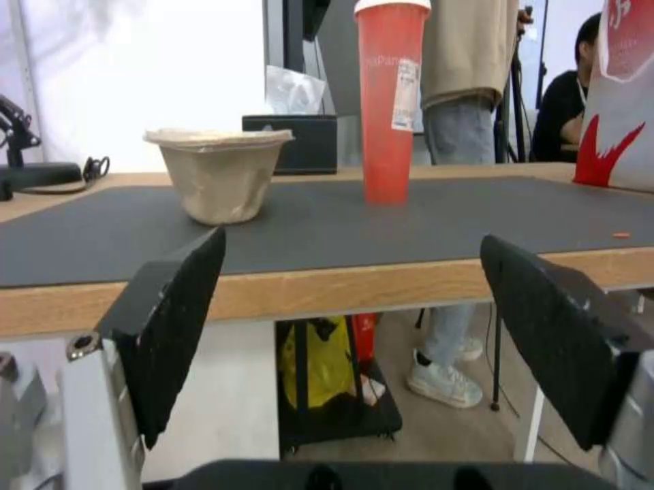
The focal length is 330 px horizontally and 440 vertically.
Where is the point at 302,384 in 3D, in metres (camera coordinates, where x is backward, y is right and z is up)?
(-1.149, -0.084, -0.360)

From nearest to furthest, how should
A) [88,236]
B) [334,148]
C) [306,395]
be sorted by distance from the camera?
[88,236] < [334,148] < [306,395]

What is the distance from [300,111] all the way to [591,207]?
0.540 meters

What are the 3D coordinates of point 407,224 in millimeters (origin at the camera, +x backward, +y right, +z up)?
(-339, 84, 17)

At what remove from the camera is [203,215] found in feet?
1.057

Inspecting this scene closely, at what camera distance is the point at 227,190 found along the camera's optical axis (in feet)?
1.015

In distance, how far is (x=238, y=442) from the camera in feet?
3.341

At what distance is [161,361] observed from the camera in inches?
3.40

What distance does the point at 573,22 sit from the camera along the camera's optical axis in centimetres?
274.8

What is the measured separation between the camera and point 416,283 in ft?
0.815

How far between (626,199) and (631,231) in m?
0.177

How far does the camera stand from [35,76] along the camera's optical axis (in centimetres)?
76.6

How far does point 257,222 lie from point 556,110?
204.8 cm

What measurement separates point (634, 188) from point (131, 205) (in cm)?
72.1

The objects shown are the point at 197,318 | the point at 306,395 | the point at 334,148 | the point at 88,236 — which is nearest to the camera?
the point at 197,318

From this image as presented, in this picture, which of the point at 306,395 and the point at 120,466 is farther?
the point at 306,395

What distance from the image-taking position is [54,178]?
2.013 feet

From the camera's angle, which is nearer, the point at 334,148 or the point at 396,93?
the point at 396,93

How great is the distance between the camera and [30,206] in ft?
1.407

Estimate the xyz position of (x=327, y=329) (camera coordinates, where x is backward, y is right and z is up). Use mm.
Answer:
(-1215, 4, -227)

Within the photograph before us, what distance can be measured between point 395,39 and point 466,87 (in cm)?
95.5

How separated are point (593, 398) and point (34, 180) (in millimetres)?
796

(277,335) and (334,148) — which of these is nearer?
(334,148)
